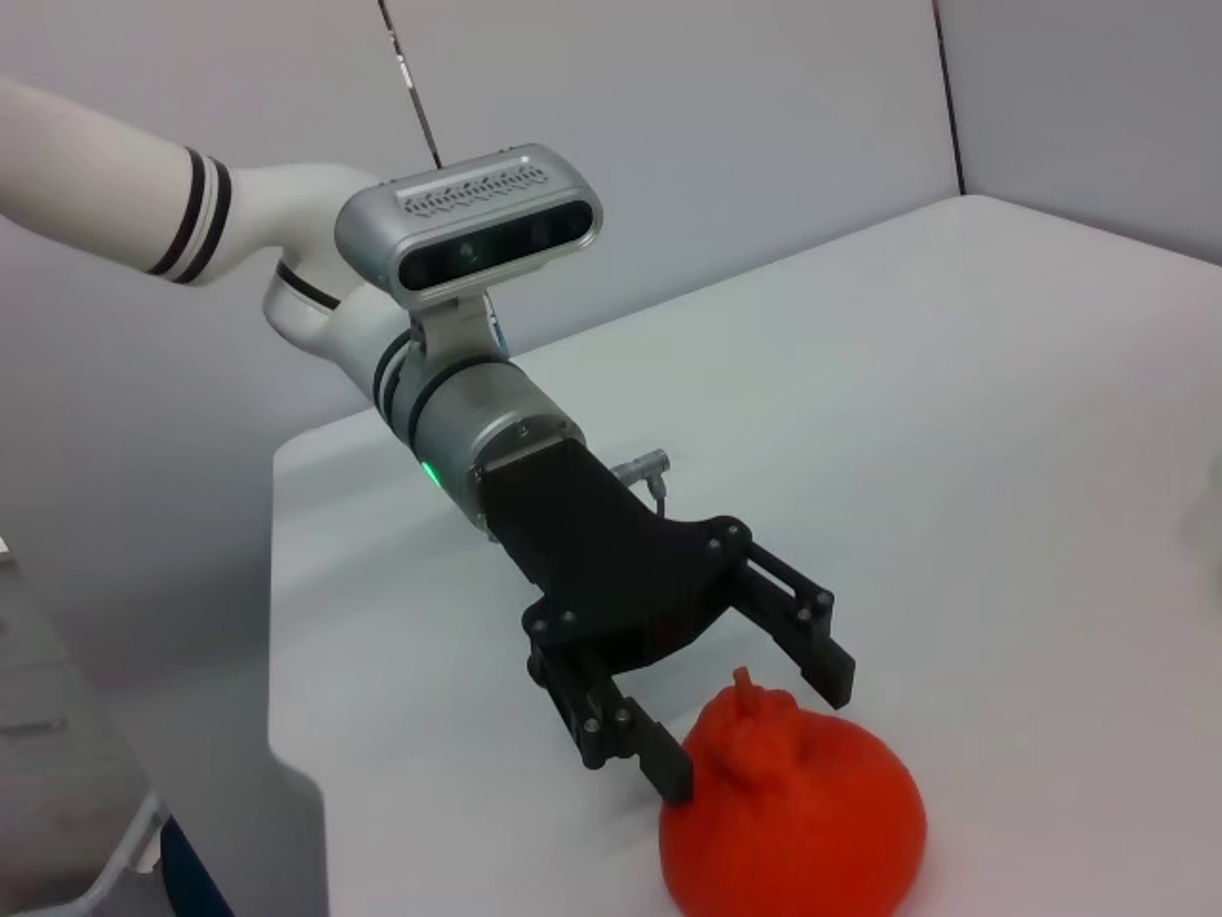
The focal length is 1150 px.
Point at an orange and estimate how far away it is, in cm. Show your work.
Position in the image: (812, 824)
Opposite edges: (694, 792), (919, 792)
Span in pixels = 919 − 694 = 225 px
Actual span ≈ 7.2 cm
Depth = focal length × actual span ÷ span in pixels = 1150 × 7.2 ÷ 225 = 36.8 cm
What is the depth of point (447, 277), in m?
0.430
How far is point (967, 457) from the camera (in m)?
0.587
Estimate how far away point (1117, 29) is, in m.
0.718
